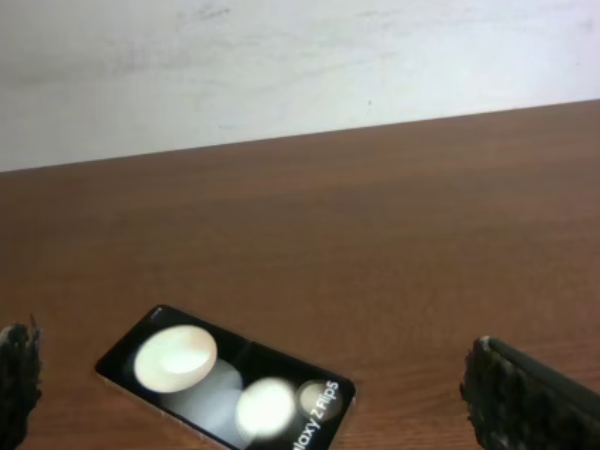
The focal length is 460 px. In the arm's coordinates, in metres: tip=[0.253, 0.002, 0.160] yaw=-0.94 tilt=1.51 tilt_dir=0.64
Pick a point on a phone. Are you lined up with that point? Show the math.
Phone: pixel (257, 399)
Going straight down, the gripper lands: below the picture
Error right in the picture ≈ -0.025 m
Error up in the picture ≈ 0.113 m
Picture right, in the arm's axes = (cos(yaw), sin(yaw)) = (cos(-0.94), sin(-0.94)) = (0.590, -0.808)
Picture up, in the arm's axes = (-sin(yaw), cos(yaw)) = (0.808, 0.590)
Move = error right * picture right + error up * picture up = -0.025 * (0.590, -0.808) + 0.113 * (0.808, 0.590) = (0.077, 0.087) m
Target = tip + move = (0.253, 0.002) + (0.077, 0.087) = (0.330, 0.089) m
Length of the move = sqrt(0.077^2 + 0.087^2) = 0.116 m
Lined up (within 0.02 m)? 0.116 >= 0.02, so no
